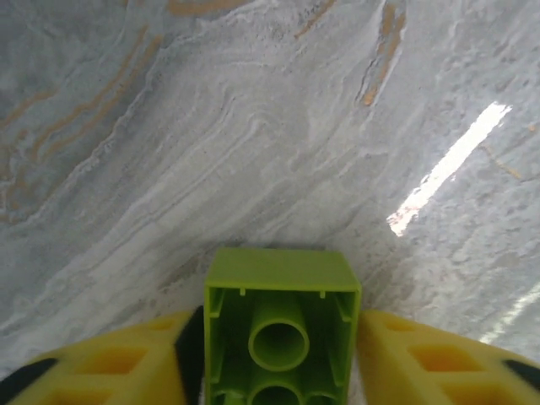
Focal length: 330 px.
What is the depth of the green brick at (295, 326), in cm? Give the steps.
Real span ≈ 3.4 cm
Opposite edges: (205, 326), (356, 326)
Apparent span = 356 - 205 = 151 px
Depth = focal length × real span / apparent span = 330 × 3.4 / 151 = 7.4 cm
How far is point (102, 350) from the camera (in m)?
0.066
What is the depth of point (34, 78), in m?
0.077
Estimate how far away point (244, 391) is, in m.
0.078
